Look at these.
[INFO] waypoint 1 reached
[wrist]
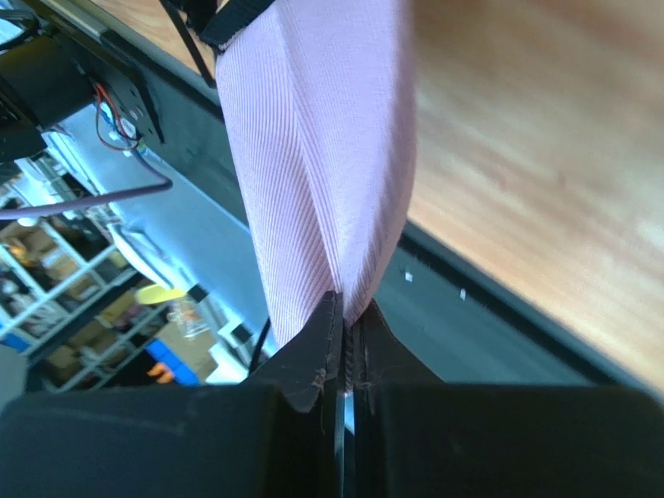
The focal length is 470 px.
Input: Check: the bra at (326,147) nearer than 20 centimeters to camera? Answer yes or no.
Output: Yes
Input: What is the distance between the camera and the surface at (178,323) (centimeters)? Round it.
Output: 392 centimeters
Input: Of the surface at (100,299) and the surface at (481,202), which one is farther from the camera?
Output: The surface at (100,299)
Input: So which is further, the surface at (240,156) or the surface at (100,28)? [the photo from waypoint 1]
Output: The surface at (100,28)
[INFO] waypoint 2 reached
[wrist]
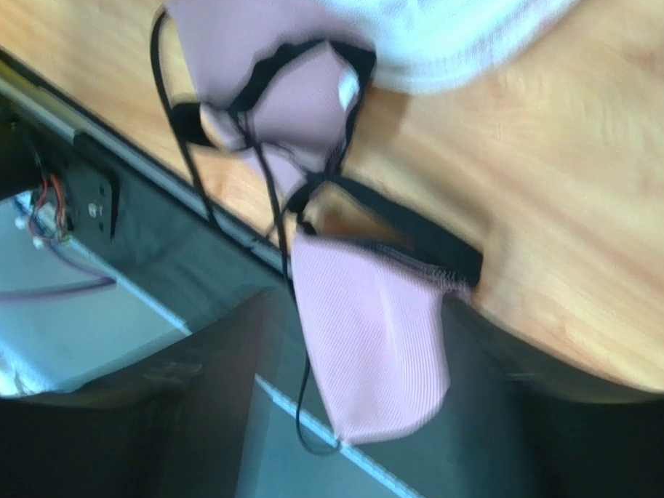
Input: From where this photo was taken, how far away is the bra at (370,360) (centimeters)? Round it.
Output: 28 centimeters
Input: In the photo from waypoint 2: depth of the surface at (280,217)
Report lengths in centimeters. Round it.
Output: 31 centimeters
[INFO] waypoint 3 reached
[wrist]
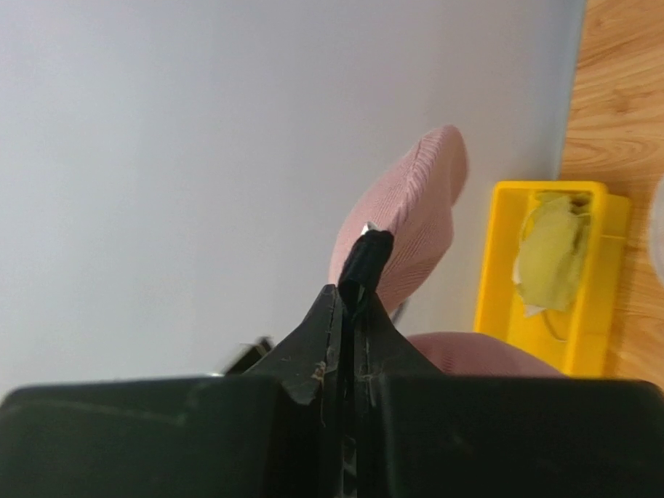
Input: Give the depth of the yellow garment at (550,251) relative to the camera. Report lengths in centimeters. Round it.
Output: 57 centimeters
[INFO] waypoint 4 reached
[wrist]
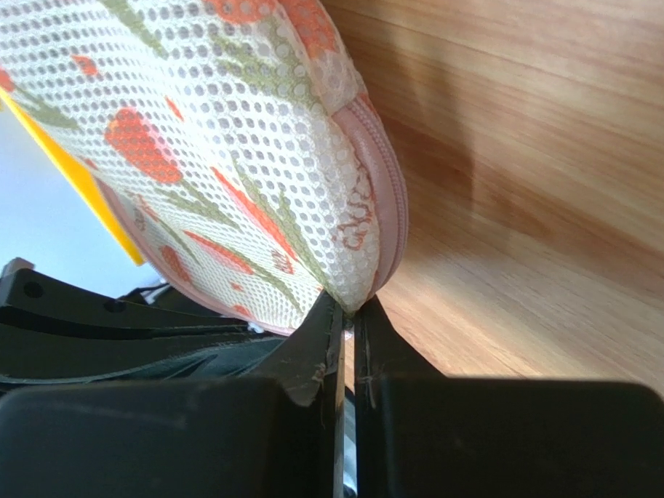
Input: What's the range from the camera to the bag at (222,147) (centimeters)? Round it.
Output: 11 centimeters
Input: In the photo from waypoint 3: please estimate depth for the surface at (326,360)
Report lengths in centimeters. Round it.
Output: 9 centimeters
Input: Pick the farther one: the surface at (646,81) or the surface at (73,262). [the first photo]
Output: The surface at (73,262)
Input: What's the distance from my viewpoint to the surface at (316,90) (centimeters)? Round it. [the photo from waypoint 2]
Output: 25 centimeters
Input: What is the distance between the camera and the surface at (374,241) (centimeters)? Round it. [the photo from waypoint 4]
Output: 11 centimeters
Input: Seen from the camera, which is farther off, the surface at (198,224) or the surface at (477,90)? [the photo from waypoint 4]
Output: The surface at (198,224)
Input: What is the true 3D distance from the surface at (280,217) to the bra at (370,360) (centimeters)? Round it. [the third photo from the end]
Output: 11 centimeters
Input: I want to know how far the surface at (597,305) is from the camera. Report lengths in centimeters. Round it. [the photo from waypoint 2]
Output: 23 centimeters
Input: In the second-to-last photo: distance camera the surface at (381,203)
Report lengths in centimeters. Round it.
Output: 16 centimeters
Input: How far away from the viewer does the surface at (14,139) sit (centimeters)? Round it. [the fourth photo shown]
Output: 62 centimeters
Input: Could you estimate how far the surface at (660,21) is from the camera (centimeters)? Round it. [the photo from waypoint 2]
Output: 17 centimeters
